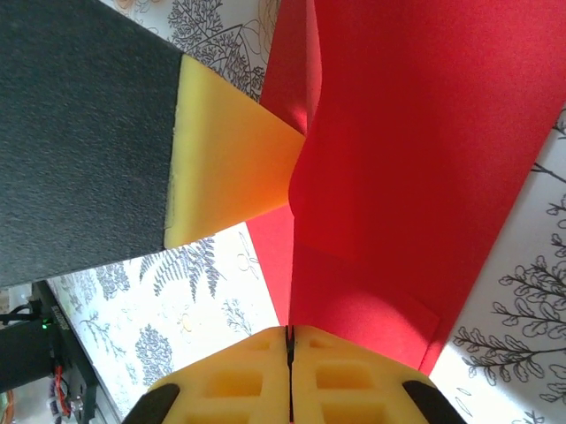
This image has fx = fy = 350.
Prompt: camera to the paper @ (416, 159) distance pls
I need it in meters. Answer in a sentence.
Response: Along the camera's viewing axis, the paper @ (416, 159) is 0.095 m out.

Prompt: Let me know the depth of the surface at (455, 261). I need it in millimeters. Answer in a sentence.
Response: Measured from the camera, the surface at (455, 261) is 92 mm away.

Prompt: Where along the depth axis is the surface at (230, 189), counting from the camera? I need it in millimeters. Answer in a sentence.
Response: The range from the camera to the surface at (230, 189) is 72 mm.

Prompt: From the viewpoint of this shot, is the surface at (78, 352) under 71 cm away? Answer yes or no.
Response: Yes.

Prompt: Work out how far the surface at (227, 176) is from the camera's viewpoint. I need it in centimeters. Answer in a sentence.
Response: The surface at (227, 176) is at a depth of 7.0 cm.

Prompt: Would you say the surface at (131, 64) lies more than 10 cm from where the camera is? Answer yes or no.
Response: No.

